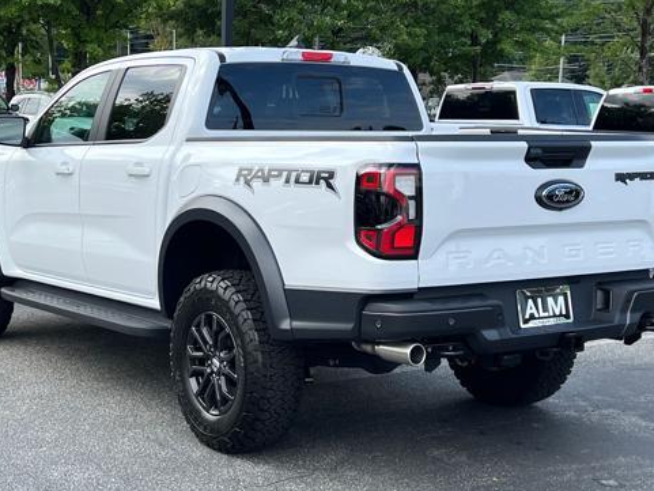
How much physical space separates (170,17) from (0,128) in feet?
63.6

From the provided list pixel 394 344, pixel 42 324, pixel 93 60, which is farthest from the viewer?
pixel 93 60

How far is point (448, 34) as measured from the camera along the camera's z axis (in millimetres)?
27728

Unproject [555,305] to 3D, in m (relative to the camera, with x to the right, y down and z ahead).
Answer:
(1.00, 0.26, 4.46)

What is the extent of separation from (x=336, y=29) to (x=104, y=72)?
2099cm

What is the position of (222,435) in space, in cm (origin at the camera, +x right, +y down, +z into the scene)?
(-48, 88, 466)

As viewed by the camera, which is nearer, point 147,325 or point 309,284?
point 309,284

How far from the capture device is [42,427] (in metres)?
5.08

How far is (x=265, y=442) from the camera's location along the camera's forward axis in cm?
465

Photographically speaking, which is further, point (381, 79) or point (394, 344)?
point (381, 79)

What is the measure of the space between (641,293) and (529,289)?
60cm

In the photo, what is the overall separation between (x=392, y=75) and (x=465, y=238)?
7.12 feet

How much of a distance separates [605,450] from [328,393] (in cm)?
164

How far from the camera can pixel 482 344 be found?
4.20 meters

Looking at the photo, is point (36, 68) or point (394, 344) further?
point (36, 68)

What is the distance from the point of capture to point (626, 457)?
16.3 ft

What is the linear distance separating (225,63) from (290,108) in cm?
45

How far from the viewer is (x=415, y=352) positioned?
4081mm

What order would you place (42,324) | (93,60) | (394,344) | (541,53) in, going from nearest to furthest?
(394,344) < (42,324) < (93,60) < (541,53)

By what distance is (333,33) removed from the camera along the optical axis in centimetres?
2668

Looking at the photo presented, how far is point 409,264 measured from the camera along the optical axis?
405cm

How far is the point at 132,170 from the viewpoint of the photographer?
527 centimetres

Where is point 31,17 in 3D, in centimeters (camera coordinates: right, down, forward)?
(-600, -465, 2054)
